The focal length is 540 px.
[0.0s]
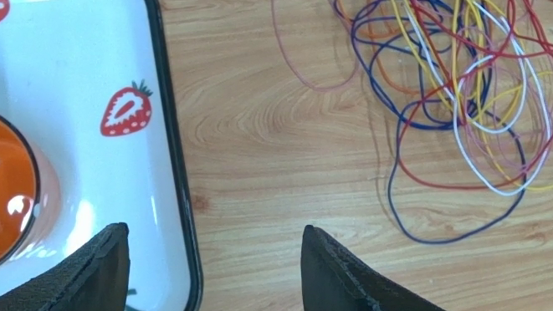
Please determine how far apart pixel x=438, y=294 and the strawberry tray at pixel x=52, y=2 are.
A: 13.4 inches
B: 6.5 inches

A: 13.4 inches

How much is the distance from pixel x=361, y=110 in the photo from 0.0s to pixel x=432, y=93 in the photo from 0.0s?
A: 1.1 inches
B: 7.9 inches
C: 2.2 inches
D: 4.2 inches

C: 2.2 inches

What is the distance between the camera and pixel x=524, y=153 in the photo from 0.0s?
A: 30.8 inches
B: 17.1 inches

B: 17.1 inches

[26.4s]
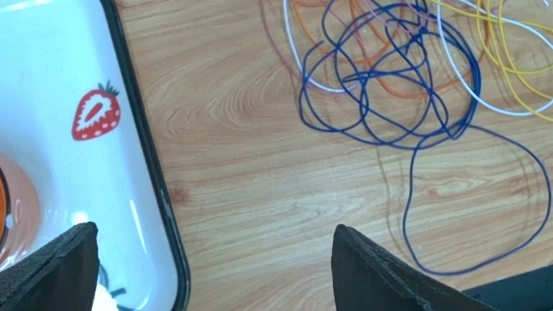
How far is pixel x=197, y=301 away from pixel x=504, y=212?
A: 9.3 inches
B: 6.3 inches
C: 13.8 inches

A: 9.3 inches

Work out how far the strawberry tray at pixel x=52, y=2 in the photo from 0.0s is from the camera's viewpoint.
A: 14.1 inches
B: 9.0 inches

A: 14.1 inches

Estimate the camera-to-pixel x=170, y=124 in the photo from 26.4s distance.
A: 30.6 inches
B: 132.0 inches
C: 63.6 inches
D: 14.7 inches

D: 14.7 inches

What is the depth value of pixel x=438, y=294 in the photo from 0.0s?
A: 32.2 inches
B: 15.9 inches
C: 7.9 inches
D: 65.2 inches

B: 15.9 inches

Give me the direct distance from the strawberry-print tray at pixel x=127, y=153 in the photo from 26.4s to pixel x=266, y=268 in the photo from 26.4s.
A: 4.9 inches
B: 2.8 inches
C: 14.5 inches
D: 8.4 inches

A: 4.9 inches

